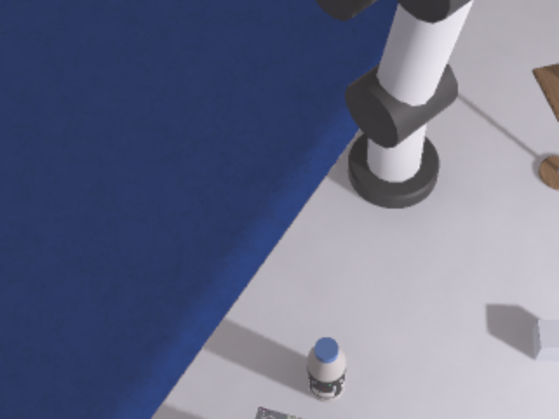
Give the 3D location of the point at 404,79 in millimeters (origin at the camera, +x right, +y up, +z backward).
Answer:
(159, 166, -1179)

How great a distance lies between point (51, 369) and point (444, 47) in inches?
49.21

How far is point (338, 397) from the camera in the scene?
4.167ft

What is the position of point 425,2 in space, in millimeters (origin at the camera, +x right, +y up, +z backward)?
(159, 225, -1002)

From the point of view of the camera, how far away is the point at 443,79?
1252 millimetres

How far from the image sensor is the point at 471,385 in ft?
4.190

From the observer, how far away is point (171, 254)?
2137 mm

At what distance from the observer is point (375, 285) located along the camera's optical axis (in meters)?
1.357

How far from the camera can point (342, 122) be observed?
2310 mm

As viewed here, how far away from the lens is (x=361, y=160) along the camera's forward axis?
1427 millimetres

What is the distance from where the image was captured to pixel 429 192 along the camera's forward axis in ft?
4.655

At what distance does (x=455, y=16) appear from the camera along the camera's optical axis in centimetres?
105.6

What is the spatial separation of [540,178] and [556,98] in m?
0.222

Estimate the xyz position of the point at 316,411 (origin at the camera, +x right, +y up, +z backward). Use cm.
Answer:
(4.8, -27.1, -126.6)
